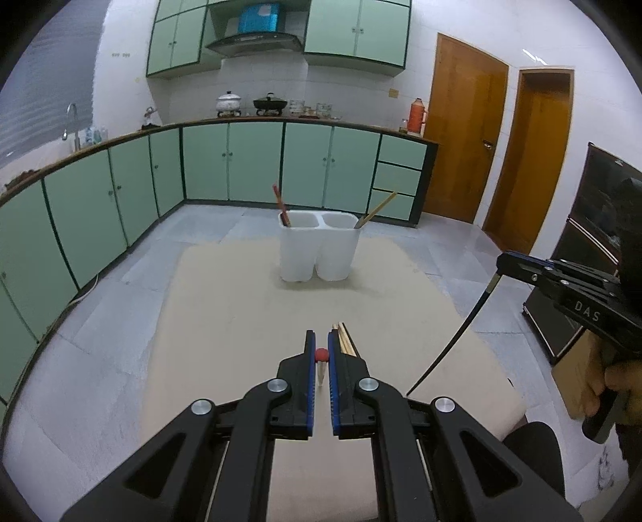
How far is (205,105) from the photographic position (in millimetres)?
1903

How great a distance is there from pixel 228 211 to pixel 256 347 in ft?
6.116

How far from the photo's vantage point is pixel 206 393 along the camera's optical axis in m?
0.274

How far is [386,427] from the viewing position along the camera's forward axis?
6.1 cm

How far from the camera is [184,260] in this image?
19.49 inches

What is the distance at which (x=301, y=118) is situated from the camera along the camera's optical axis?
1.584 meters

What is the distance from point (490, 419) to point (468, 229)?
2510 millimetres

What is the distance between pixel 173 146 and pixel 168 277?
1220 mm

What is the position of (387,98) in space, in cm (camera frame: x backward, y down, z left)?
(-181.2, -163.7, -62.6)

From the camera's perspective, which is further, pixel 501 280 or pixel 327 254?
pixel 501 280

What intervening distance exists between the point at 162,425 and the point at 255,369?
15.9 centimetres

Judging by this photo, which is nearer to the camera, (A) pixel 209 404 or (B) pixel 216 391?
(A) pixel 209 404

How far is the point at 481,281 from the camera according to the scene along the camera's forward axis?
1489 millimetres

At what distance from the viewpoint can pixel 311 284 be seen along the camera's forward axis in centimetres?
48.3

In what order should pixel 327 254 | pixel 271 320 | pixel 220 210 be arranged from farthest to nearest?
pixel 220 210 > pixel 327 254 > pixel 271 320

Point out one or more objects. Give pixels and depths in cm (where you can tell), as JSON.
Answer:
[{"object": "black chopstick", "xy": [457, 336]}, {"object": "white two-cup holder", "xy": [318, 250], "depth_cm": 45.8}]

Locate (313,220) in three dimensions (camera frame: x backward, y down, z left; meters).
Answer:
(-0.460, -0.101, 0.014)

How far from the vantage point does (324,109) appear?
5.259ft
